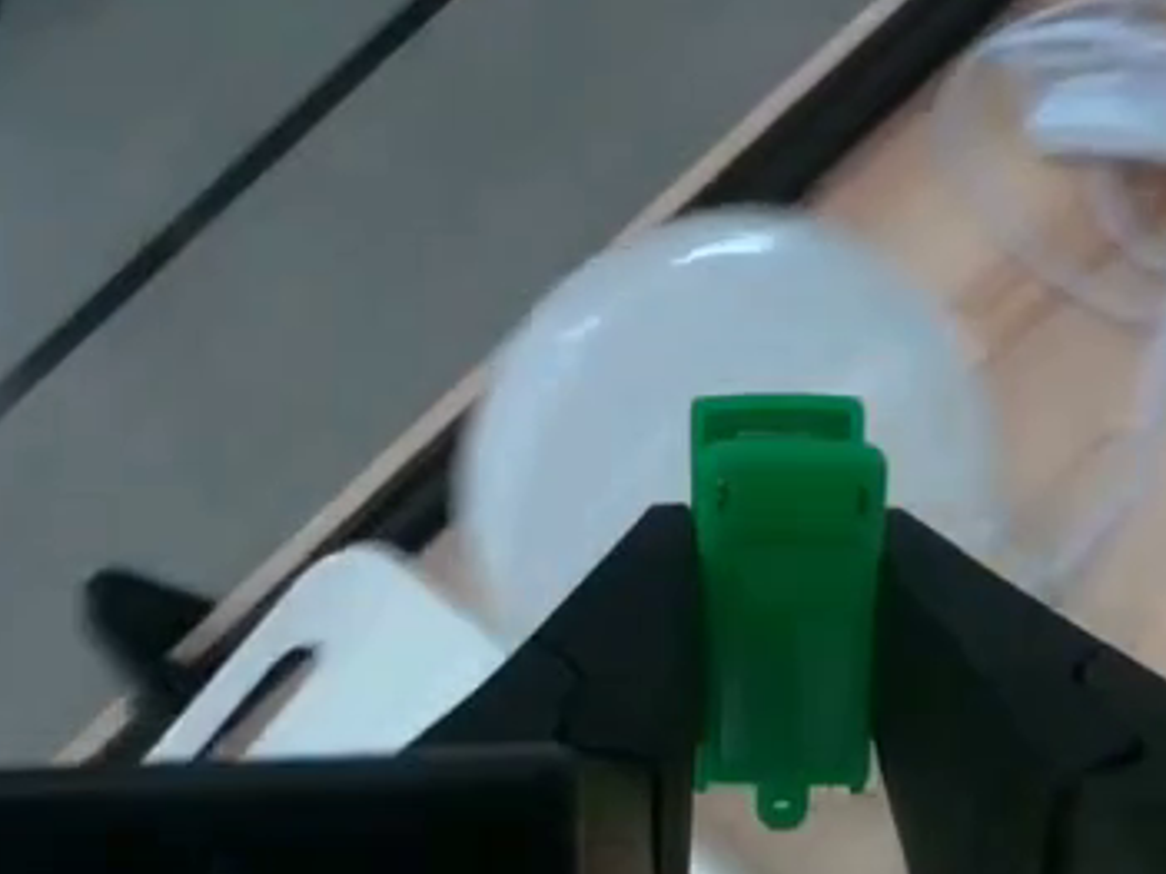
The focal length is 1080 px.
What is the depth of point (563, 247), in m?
1.555
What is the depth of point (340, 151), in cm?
180.7
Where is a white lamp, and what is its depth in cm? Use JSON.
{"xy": [592, 407], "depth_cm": 18.3}
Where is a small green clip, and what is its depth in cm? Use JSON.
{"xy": [785, 586], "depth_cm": 9.1}
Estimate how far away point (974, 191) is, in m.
0.373
